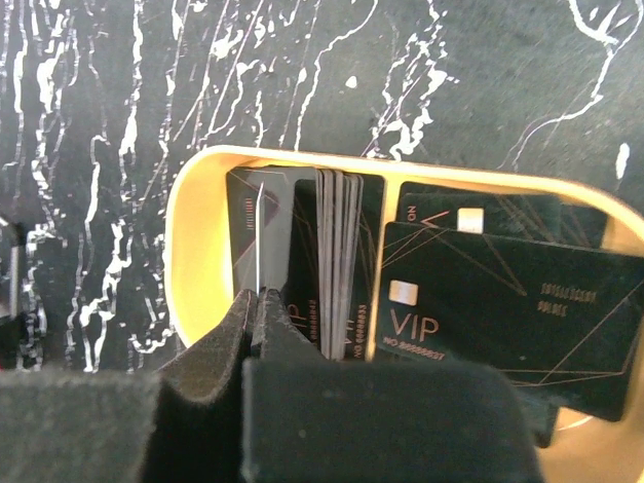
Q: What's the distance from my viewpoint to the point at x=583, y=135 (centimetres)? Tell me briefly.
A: Somewhere near 15.1 centimetres.
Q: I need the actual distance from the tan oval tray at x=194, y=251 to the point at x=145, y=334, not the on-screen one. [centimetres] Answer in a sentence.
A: That's roughly 12.7 centimetres.
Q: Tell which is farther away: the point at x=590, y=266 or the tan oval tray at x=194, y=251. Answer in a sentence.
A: The tan oval tray at x=194, y=251 is more distant.
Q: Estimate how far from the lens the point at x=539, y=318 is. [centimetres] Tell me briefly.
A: Depth: 15.6 centimetres.
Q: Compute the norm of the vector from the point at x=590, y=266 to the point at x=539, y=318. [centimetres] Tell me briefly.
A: roughly 2.3 centimetres
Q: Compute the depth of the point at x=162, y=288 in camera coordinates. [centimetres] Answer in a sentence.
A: The depth is 28.7 centimetres.
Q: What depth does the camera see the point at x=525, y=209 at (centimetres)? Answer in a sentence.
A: I'd say 15.5 centimetres.
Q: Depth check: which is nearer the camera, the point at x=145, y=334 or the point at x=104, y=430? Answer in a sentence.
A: The point at x=104, y=430 is nearer.
